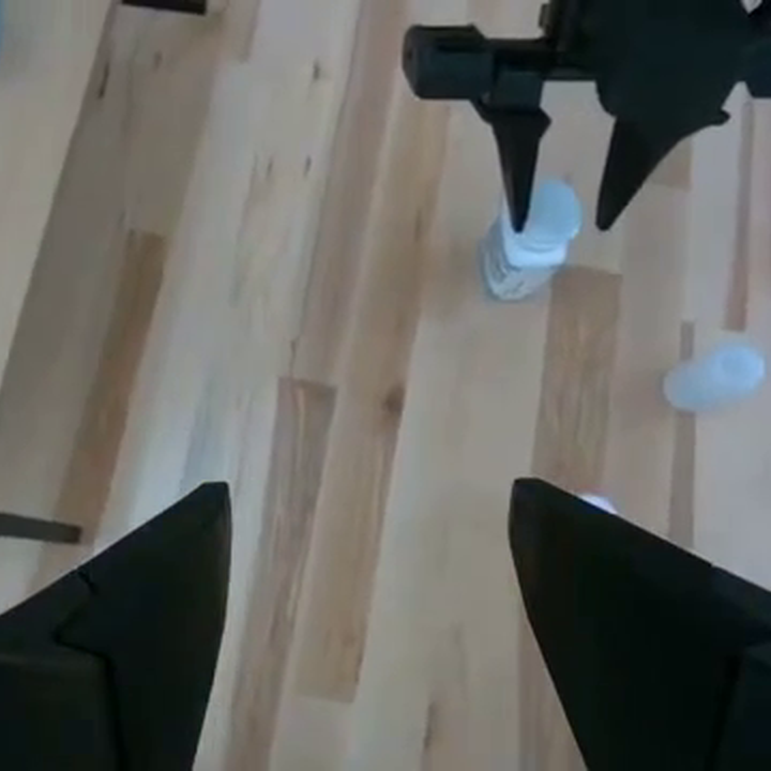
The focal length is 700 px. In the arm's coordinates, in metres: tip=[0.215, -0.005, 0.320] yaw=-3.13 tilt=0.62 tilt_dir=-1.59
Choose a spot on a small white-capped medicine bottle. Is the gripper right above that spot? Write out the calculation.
Small white-capped medicine bottle: at (712, 382)
Spot straight below the gripper: (313, 570)
Offset right in the image ≈ 0.235 m
Offset up in the image ≈ 0.106 m
Image right, in the arm's axes = (cos(yaw), sin(yaw)) = (cos(-3.13), sin(-3.13)) = (-1.000, -0.012)
Image up, in the arm's axes = (-sin(yaw), cos(yaw)) = (0.012, -1.000)
Move = offset right × image right + offset up × image up = 0.235 × (-1.000, -0.012) + 0.106 × (0.012, -1.000) = (-0.234, -0.109) m
Target = tip + move = (0.215, -0.005) + (-0.234, -0.109) = (-0.019, -0.114) m
Length of the move = √((-0.234)² + (-0.109)²) = 0.258 m
Lined up (within 0.02 m)? 0.258 ≥ 0.02, so no
